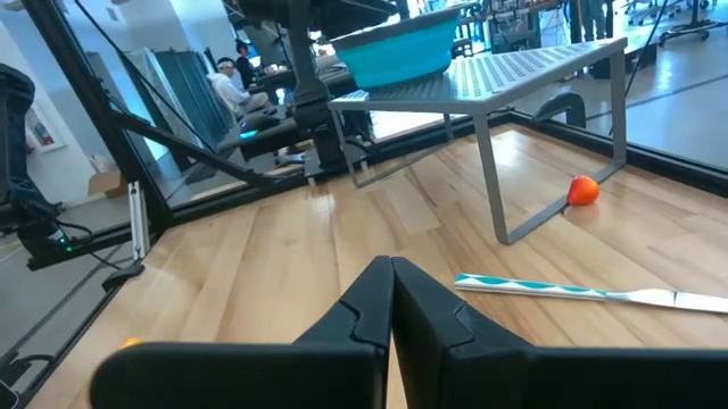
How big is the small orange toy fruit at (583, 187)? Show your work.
True size ≈ 3.2 cm
Edges: (583, 176), (583, 205)
Apparent size = 205 − 176 = 29 px
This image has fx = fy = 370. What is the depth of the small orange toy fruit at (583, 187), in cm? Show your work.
Depth = focal length × true size ÷ apparent size = 370 × 3.2 ÷ 29 = 40.8 cm
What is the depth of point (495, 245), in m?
0.392
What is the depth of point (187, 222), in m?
0.741
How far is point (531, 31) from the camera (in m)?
4.250
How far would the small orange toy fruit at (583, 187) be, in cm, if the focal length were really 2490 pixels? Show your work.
Depth = focal length × true size ÷ apparent size = 2490 × 3.2 ÷ 29 = 274.8 cm
